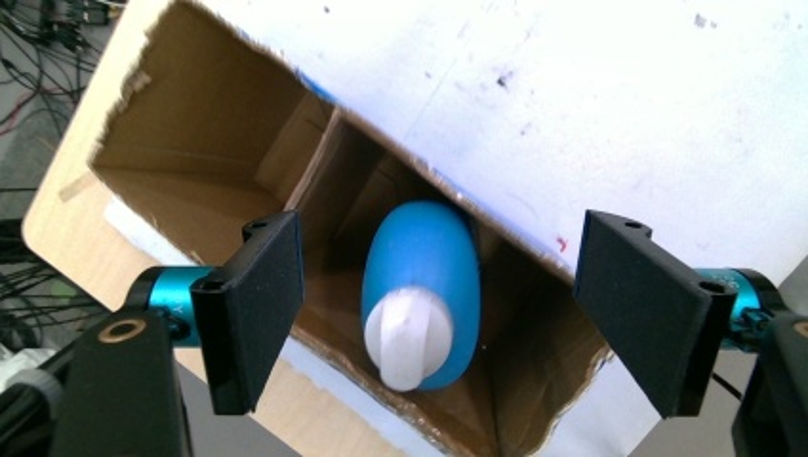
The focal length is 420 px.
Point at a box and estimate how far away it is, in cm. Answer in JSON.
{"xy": [225, 147], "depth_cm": 29.7}
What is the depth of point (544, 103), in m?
0.320
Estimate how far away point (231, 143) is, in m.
0.301
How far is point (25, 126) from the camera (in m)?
1.168
